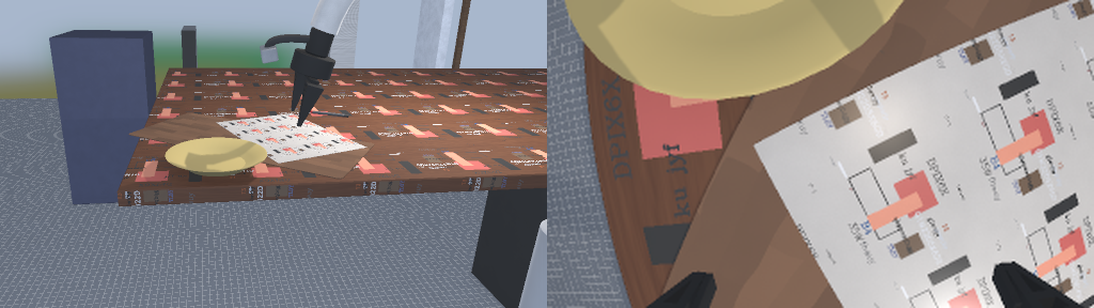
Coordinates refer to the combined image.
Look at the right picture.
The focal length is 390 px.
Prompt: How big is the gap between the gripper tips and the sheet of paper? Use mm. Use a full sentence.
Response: The Euclidean distance from the gripper fingertips to the sheet of paper is 118 millimetres.

